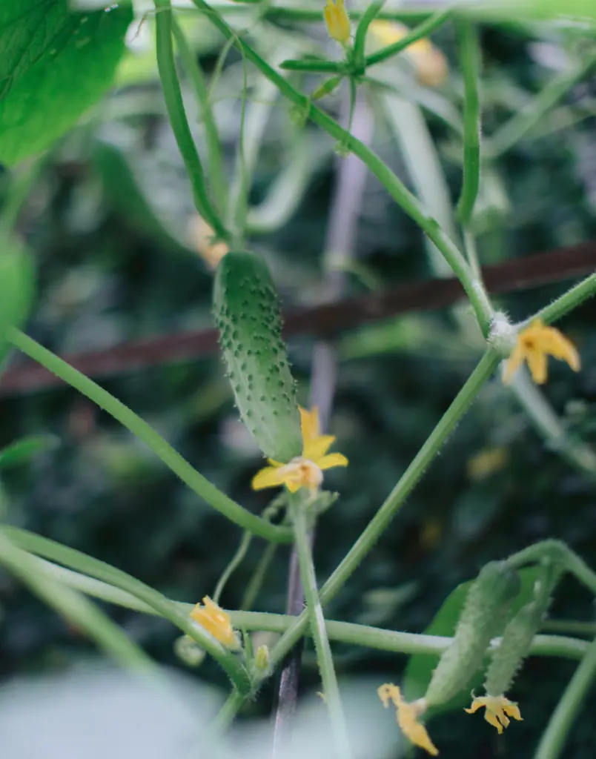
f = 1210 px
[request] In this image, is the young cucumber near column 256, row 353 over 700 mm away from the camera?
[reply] no
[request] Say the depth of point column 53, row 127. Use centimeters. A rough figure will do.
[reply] 44
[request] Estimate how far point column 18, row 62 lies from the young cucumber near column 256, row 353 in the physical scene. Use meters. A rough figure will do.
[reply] 0.13
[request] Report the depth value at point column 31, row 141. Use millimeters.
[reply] 434
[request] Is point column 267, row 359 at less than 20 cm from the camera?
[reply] no
